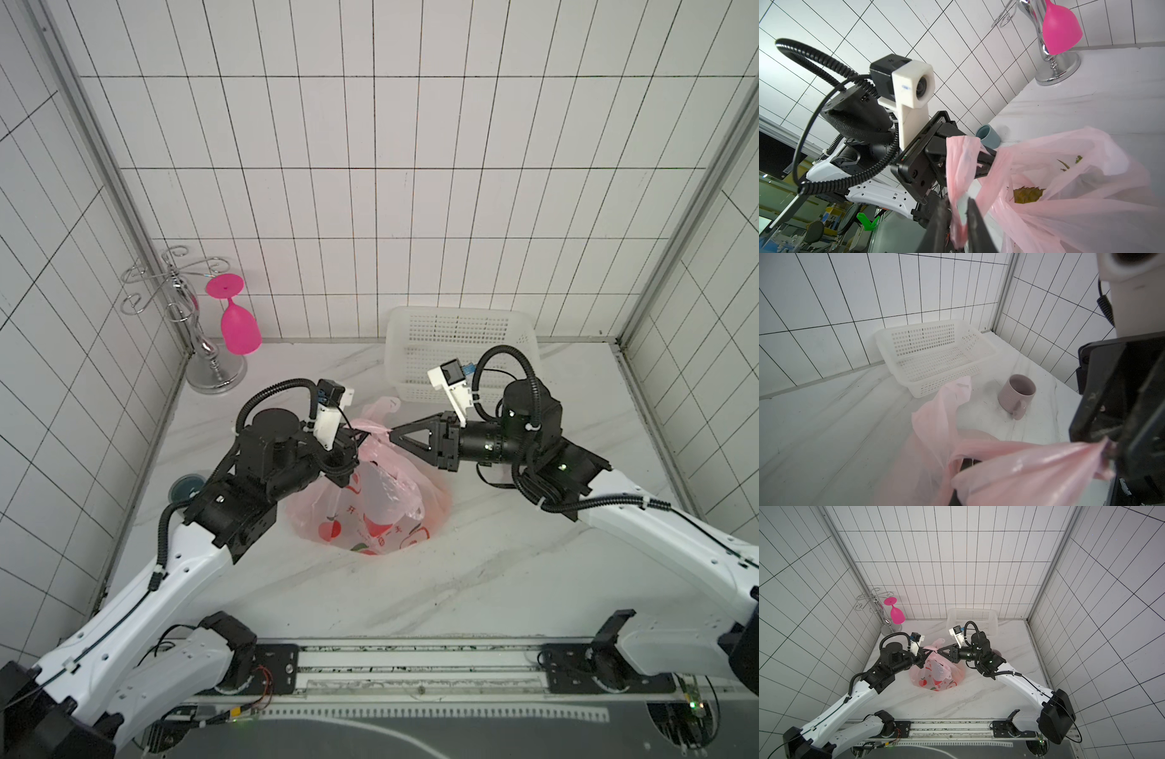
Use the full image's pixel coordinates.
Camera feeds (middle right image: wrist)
Work out how far the point at (x=1021, y=377) is from the point at (x=955, y=300). Measure in millimetres. Leave out the unit.
404
Could you tell me how far apart the point at (x=1054, y=384) and the point at (x=1116, y=356) really are? Measure in millimetres. Leave out the unit.
585
Tell me the distance between the camera and the point at (x=955, y=300). Measure in millimetres. Leave out the unit.
600
The point at (x=1021, y=377) or the point at (x=1116, y=356), which one's closer?
point at (x=1116, y=356)
From where this photo was taken, how far away is the point at (x=1054, y=384)? Measure in millimetres. Leave out the unit.
614
What is the depth value of the point at (x=886, y=434)? Measure in millimetres. Leave out the unit.
352
